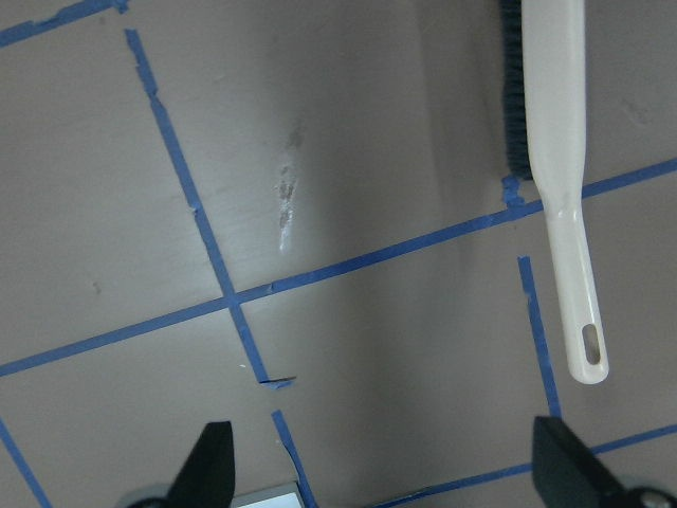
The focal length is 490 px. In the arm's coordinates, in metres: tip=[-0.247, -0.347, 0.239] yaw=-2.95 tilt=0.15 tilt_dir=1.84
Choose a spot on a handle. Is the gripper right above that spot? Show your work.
Handle: at (584, 333)
Going straight down, the gripper lands at: (354, 248)
Gap right in the image: about 0.156 m
Gap up in the image: about -0.047 m
Image right, in the arm's axes = (cos(yaw), sin(yaw)) = (cos(-2.95), sin(-2.95)) = (-0.982, -0.190)
Image up, in the arm's axes = (-sin(yaw), cos(yaw)) = (0.190, -0.982)
Move = gap right * image right + gap up * image up = 0.156 * (-0.982, -0.190) + (-0.047) * (0.190, -0.982) = (-0.162, 0.017) m
Target = tip + move = (-0.247, -0.347) + (-0.162, 0.017) = (-0.409, -0.330) m
Distance to move = sqrt((-0.162)^2 + 0.017^2) = 0.163 m
Lined up (within 0.02 m)? 0.163 >= 0.02, so no
